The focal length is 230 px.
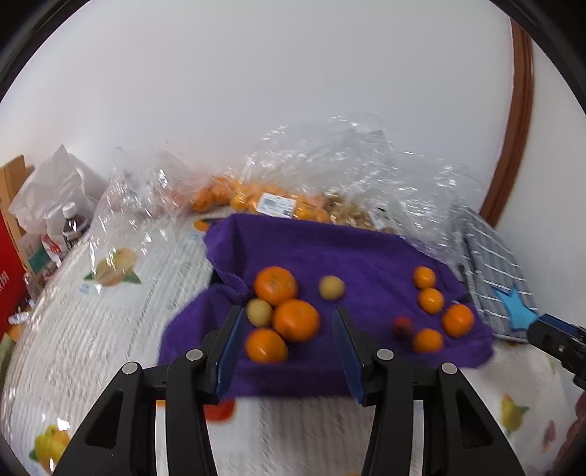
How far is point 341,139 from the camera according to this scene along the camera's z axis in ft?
1.222

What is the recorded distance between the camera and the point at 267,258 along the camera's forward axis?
28.1cm

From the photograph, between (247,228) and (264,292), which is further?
(247,228)

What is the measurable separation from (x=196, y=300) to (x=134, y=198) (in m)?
0.190

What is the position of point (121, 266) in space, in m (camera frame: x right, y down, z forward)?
(-0.202, 0.015, 0.216)

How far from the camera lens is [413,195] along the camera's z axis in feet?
1.125

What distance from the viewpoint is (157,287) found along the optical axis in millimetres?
217

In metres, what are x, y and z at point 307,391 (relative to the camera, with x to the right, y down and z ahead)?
(0.015, 0.109, 0.154)

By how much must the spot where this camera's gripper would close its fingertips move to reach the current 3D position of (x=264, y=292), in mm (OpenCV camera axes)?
(-23, 2, 79)

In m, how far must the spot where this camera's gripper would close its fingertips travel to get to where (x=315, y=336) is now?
0.090

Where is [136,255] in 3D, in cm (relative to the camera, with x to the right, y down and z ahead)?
(-20.0, 0.1, 24.7)

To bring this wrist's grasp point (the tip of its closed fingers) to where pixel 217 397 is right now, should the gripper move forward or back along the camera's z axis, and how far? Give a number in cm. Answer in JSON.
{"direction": "back", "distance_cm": 6.7}

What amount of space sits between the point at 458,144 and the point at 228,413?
68.1 cm

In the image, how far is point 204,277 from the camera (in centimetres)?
24.5

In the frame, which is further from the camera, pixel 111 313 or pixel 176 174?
pixel 176 174

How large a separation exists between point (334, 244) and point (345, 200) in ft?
0.342

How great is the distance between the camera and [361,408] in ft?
0.507

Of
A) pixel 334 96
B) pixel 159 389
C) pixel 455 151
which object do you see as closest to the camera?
pixel 159 389

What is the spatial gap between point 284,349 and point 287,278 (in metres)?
0.071

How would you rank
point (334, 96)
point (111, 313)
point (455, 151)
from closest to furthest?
1. point (111, 313)
2. point (334, 96)
3. point (455, 151)

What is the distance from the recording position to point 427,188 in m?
0.324

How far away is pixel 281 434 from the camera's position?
130mm

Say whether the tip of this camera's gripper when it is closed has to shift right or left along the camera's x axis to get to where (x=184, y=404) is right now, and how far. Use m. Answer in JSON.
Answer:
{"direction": "left", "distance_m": 0.031}

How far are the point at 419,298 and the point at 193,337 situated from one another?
0.260 m

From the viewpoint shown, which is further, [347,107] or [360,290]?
[347,107]

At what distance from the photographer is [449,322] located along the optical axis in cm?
21.2

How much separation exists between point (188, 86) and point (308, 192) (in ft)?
1.046
